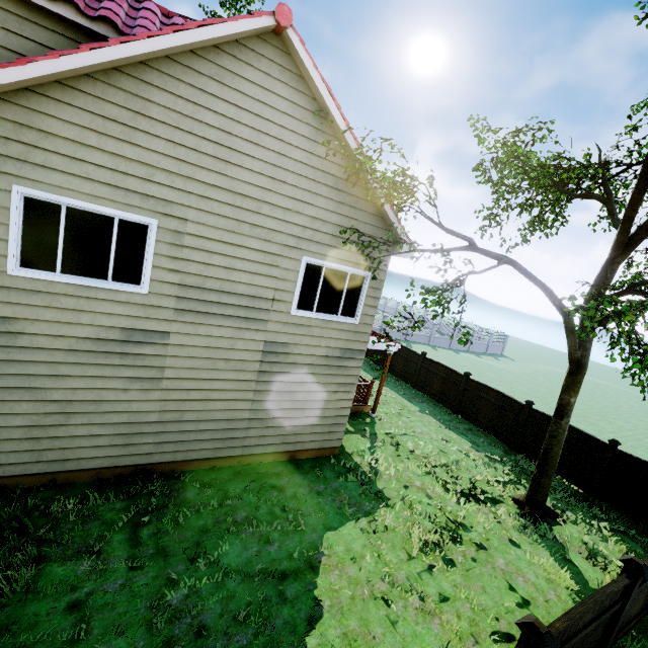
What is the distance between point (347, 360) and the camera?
888 centimetres

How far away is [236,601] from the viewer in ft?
16.5

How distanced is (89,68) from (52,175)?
5.64 feet

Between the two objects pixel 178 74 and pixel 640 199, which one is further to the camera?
pixel 640 199

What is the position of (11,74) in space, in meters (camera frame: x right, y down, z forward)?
(-4.33, -3.46, 4.49)

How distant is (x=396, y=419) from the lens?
517 inches

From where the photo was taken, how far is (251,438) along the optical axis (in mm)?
8125

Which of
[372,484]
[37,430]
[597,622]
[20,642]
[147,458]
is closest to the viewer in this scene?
[20,642]

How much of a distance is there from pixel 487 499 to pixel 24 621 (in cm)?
995

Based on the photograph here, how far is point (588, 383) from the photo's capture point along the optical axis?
33.0 metres

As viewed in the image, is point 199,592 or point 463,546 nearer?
point 199,592

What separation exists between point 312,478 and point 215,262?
19.1 feet

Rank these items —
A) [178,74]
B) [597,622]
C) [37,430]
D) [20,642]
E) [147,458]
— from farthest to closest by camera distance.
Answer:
1. [147,458]
2. [37,430]
3. [178,74]
4. [597,622]
5. [20,642]

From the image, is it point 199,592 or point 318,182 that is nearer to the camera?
point 199,592

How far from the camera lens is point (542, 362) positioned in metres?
41.5

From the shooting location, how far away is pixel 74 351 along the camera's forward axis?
592 centimetres

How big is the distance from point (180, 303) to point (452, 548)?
784 cm

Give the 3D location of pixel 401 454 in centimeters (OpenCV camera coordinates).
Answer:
(253, 424, 1056)

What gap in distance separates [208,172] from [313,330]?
13.5 feet

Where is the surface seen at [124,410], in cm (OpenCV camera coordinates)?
(-405, 175, 656)

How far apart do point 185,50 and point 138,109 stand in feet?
4.28

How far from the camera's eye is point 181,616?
4.67m

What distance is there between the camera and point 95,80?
510 cm
